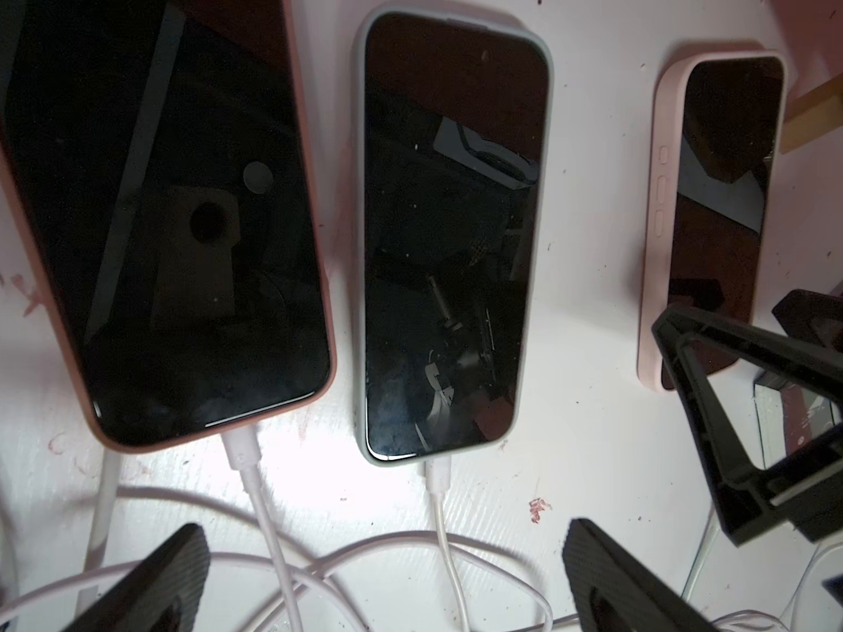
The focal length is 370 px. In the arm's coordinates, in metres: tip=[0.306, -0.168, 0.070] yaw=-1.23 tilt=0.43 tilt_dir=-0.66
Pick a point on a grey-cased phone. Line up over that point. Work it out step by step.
Grey-cased phone: at (451, 229)
Where the gripper would land: (333, 427)
Error right in the image ≈ 0.047 m
Error up in the image ≈ 0.072 m
Image right, in the arm's axes = (cos(yaw), sin(yaw)) = (cos(-1.23), sin(-1.23)) = (0.334, -0.942)
Image up, in the arm's axes = (-sin(yaw), cos(yaw)) = (0.942, 0.334)
Move = error right * image right + error up * image up = 0.047 * (0.334, -0.942) + 0.072 * (0.942, 0.334) = (0.084, -0.020) m
Goal = tip + move = (0.306, -0.168) + (0.084, -0.020) = (0.390, -0.188) m
Length of the move = sqrt(0.084^2 + (-0.020)^2) = 0.086 m
Lined up already (within 0.02 m)? 0.086 >= 0.02, so no
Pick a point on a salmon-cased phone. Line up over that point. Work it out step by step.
Salmon-cased phone: at (159, 201)
Where the gripper would land: (333, 427)
Error right in the image ≈ -0.048 m
Error up in the image ≈ 0.080 m
Image right, in the arm's axes = (cos(yaw), sin(yaw)) = (cos(-1.23), sin(-1.23)) = (0.334, -0.942)
Image up, in the arm's axes = (-sin(yaw), cos(yaw)) = (0.942, 0.334)
Move = error right * image right + error up * image up = -0.048 * (0.334, -0.942) + 0.080 * (0.942, 0.334) = (0.059, 0.072) m
Goal = tip + move = (0.306, -0.168) + (0.059, 0.072) = (0.365, -0.096) m
Length of the move = sqrt(0.059^2 + 0.072^2) = 0.093 m
Lined up already (within 0.02 m)? 0.093 >= 0.02, so no
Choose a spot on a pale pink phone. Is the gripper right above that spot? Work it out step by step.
Pale pink phone: at (714, 201)
Where the gripper would land: (333, 427)
Error right in the image ≈ 0.193 m
Error up in the image ≈ 0.084 m
Image right, in the arm's axes = (cos(yaw), sin(yaw)) = (cos(-1.23), sin(-1.23)) = (0.334, -0.942)
Image up, in the arm's axes = (-sin(yaw), cos(yaw)) = (0.942, 0.334)
Move = error right * image right + error up * image up = 0.193 * (0.334, -0.942) + 0.084 * (0.942, 0.334) = (0.144, -0.154) m
Goal = tip + move = (0.306, -0.168) + (0.144, -0.154) = (0.450, -0.322) m
Length of the move = sqrt(0.144^2 + (-0.154)^2) = 0.211 m
Lined up (within 0.02 m)? 0.211 >= 0.02, so no
